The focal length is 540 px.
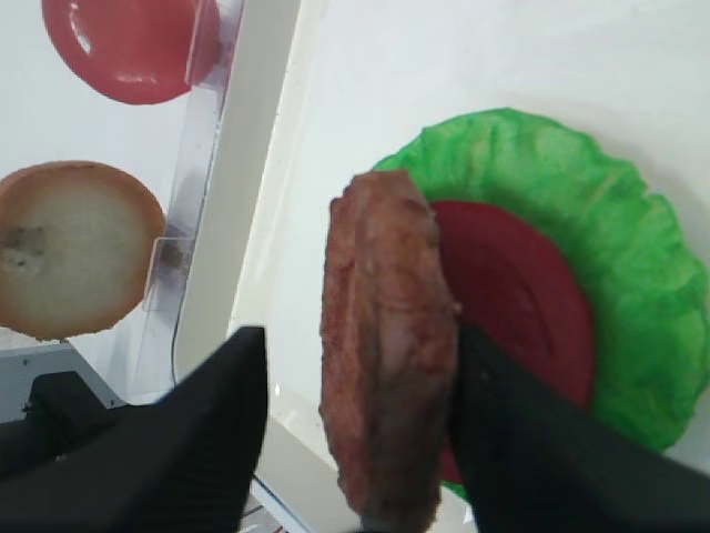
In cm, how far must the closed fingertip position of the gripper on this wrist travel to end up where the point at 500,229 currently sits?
5.8

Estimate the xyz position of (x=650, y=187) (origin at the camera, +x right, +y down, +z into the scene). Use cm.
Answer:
(8.2, -1.8, 15.4)

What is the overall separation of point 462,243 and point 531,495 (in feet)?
0.304

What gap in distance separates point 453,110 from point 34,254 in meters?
0.198

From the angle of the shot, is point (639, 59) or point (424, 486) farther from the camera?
point (639, 59)

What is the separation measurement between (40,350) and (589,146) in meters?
0.867

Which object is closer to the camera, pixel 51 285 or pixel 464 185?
pixel 464 185

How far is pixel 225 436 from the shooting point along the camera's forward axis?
3.51 inches

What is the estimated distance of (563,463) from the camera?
0.067 meters

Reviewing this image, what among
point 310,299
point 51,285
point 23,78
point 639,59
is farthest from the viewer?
point 23,78

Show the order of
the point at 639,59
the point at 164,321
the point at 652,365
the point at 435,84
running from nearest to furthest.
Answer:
the point at 652,365, the point at 639,59, the point at 435,84, the point at 164,321

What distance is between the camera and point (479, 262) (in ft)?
0.502

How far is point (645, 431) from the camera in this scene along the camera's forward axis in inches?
5.24

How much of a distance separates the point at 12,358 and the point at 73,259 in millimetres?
646

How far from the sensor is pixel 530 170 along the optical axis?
154 millimetres

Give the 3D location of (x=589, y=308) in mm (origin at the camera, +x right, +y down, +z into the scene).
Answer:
(60, 15, 140)

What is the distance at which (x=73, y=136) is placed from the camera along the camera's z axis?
1.269 feet

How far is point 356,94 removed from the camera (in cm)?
22.0

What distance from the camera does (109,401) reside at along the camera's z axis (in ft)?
1.318

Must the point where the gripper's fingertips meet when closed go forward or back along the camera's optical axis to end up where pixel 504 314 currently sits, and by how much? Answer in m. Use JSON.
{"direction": "forward", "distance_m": 0.025}

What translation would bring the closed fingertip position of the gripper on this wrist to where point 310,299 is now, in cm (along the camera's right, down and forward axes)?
(-2.0, -0.3, 11.3)

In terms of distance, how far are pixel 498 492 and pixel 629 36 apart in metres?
0.135

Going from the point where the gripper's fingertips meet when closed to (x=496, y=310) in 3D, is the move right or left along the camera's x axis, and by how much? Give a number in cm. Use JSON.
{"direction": "right", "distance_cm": 3.9}

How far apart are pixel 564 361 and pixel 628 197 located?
0.044 meters

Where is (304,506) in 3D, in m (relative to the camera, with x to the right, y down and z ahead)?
(-0.022, 0.107, 0.227)

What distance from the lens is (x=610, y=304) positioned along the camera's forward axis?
140 millimetres
